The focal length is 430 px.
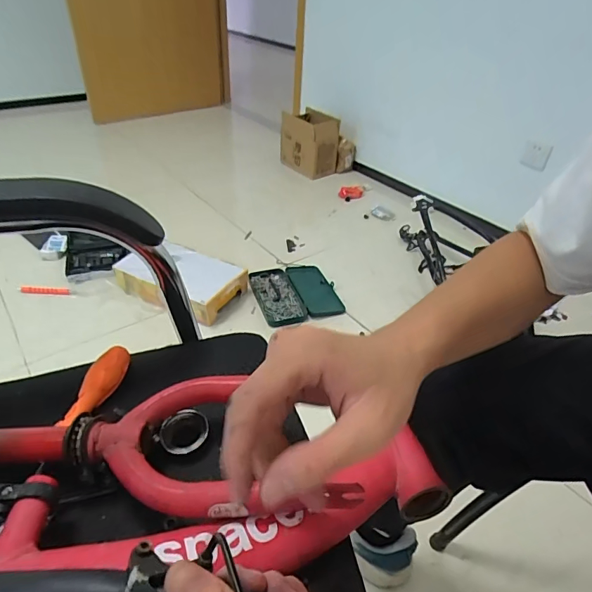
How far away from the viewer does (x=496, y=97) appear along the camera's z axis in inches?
54.08

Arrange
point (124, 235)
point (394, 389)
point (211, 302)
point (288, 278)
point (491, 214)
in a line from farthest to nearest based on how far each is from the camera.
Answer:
point (491, 214) > point (288, 278) > point (211, 302) > point (124, 235) > point (394, 389)

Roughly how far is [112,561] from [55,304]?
111.9 centimetres

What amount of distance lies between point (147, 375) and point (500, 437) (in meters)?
0.373

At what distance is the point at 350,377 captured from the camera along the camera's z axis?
22.0 cm

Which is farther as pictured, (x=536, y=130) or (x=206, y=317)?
(x=536, y=130)

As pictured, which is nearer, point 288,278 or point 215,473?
point 215,473

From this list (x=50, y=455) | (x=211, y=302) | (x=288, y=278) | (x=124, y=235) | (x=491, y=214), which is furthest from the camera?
(x=491, y=214)

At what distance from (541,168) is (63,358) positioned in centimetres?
160.8

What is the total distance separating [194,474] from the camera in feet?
1.267

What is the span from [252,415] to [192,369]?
0.299 metres

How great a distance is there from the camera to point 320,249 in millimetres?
1572

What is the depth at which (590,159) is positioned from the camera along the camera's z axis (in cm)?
31.6

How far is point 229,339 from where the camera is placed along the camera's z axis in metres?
0.529

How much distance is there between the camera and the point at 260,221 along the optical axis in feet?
5.325

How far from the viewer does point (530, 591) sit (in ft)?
2.399

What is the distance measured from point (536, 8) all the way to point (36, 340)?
163.6cm

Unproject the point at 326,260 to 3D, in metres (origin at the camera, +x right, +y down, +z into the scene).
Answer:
(0.108, -0.125, 1.523)

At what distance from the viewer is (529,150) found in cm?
146.1

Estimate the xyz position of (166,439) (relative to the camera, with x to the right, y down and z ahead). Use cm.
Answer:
(-12.0, 13.3, 40.0)

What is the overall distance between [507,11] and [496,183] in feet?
1.748

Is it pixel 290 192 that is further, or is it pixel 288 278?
pixel 290 192

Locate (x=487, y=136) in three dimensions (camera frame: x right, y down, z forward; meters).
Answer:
(0.651, -0.543, 1.465)
